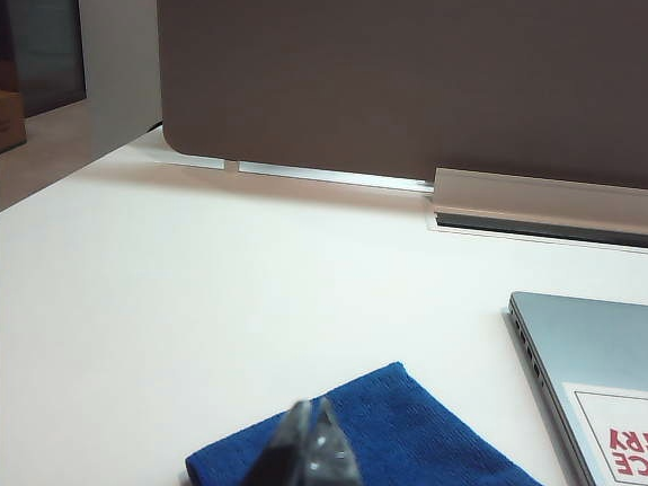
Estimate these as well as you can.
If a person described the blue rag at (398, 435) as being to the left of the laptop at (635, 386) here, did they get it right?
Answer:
Yes
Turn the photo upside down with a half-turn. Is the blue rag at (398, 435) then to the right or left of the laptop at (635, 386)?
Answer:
Right
